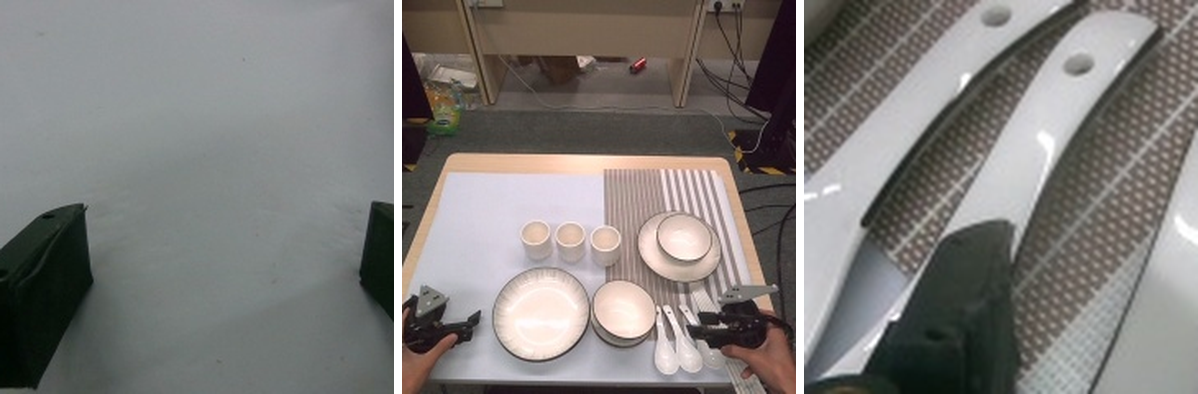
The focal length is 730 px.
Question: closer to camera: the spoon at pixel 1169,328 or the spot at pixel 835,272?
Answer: Depth-wise, of the spoon at pixel 1169,328 and the spot at pixel 835,272, the nearer is the spoon at pixel 1169,328.

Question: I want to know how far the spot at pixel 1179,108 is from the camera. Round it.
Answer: The distance between the lens and the spot at pixel 1179,108 is 14 cm.

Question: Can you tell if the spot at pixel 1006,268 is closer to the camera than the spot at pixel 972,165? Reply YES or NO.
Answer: YES.

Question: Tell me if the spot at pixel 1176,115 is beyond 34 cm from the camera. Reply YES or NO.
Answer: NO.

